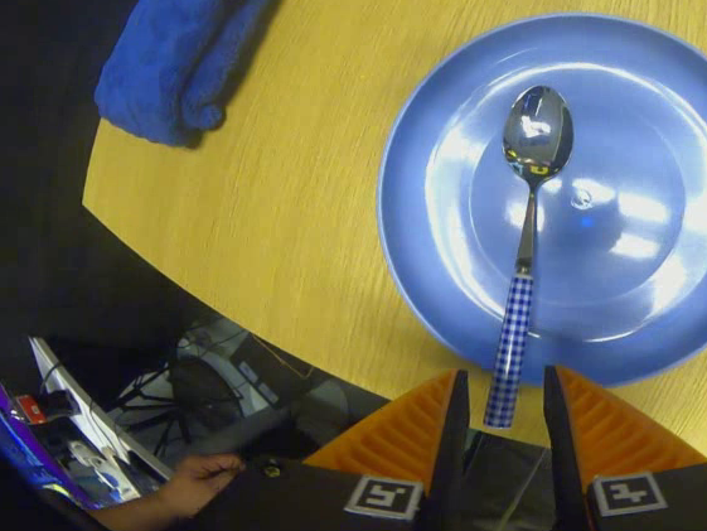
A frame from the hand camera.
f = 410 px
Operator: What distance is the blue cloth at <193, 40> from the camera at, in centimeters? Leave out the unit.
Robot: 24.4
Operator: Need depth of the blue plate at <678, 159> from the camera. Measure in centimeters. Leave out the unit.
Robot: 15.7
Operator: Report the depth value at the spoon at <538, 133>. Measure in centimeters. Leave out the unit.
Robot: 18.1
